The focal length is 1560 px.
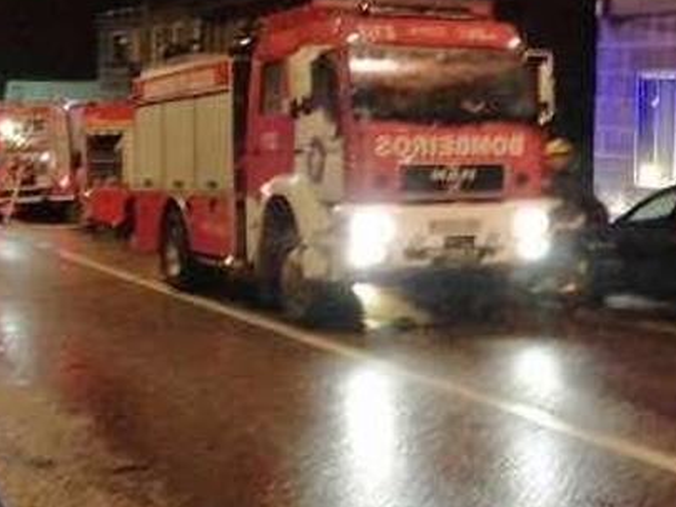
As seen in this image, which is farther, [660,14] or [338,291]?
[660,14]

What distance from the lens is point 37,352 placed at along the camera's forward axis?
13.1 metres

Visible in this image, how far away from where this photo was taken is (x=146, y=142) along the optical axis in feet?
65.7

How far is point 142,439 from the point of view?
949 centimetres

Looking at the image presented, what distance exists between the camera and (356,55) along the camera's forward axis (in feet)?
46.5

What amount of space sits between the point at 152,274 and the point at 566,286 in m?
6.44

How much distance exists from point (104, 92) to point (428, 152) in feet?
133

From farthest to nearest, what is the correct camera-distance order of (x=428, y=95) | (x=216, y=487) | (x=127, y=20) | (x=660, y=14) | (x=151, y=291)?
(x=127, y=20), (x=660, y=14), (x=151, y=291), (x=428, y=95), (x=216, y=487)

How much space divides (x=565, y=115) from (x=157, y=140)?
19840 mm

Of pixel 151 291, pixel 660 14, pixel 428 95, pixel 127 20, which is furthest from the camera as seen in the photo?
pixel 127 20

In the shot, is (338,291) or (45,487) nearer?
(45,487)

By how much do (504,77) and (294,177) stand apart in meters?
2.23

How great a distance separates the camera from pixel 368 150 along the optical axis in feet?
46.1

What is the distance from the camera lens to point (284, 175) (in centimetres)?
1523

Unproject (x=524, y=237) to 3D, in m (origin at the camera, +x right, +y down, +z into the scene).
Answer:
(1.79, -0.15, 14.94)

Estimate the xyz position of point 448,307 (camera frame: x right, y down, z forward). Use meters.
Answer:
(1.13, 0.56, 16.09)

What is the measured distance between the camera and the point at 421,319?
15.2m

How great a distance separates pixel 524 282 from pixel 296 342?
2915 millimetres

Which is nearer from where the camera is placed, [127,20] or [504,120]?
[504,120]

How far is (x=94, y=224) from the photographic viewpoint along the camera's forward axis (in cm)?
2385

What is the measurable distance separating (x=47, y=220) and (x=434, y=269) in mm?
19807

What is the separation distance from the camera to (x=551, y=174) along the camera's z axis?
1581 centimetres

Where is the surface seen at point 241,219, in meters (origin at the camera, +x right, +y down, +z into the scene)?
(-1.02, -0.36, 16.47)
